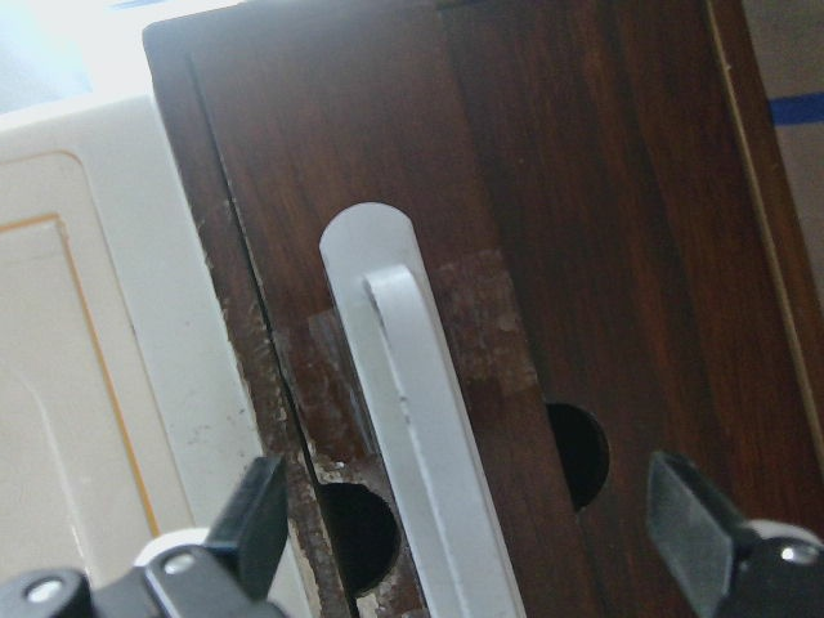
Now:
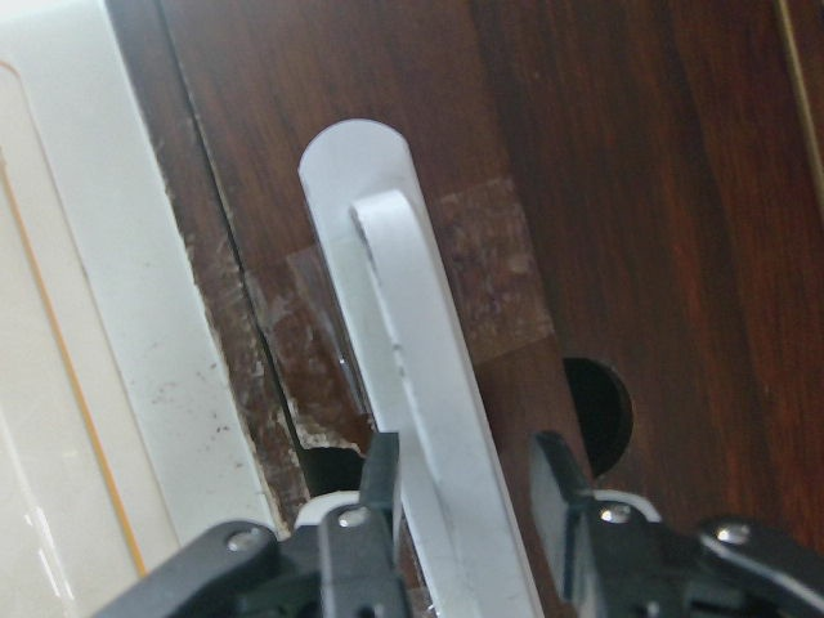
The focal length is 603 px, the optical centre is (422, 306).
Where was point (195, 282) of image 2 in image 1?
[228, 339]
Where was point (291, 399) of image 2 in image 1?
[310, 441]
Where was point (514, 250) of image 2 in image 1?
[503, 311]
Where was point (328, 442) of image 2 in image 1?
[342, 478]
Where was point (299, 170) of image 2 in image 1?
[319, 245]
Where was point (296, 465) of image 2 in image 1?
[313, 499]
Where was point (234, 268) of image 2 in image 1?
[263, 327]
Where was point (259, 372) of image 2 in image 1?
[282, 417]
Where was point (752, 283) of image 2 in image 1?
[712, 338]
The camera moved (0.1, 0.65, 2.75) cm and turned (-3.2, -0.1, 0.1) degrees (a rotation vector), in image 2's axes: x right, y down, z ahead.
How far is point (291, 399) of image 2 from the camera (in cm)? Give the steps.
Match in image 1: (310, 441)
Lens distortion: small
With the camera's turn undone = (310, 441) rotated by (3.2, 0.1, -0.1) degrees = (312, 406)
Parallax in x = 312 − 291 = 21 px
Pixels from centre = 312 − 422 = -110 px
Depth = (focal length × move right − pixels from centre × move ahead) ÷ parallax = (603 × 0.1 − (-110) × 2.75) ÷ 21 = (60.3 − (-302.5)) ÷ 21 = 362.8 ÷ 21 = 17.3 cm
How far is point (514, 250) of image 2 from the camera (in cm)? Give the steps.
Match in image 1: (503, 311)
Lens distortion: small
With the camera's turn undone = (503, 311) rotated by (3.2, 0.1, -0.1) degrees = (504, 277)
Parallax in y = 277 − 250 = 27 px
Pixels from centre = 277 − 306 = -29 px
Depth = (focal length × move down − pixels from centre × move ahead) ÷ parallax = (603 × 0.65 − (-29) × 2.75) ÷ 27 = (391.95 − (-79.75)) ÷ 27 = 471.7 ÷ 27 = 17.5 cm
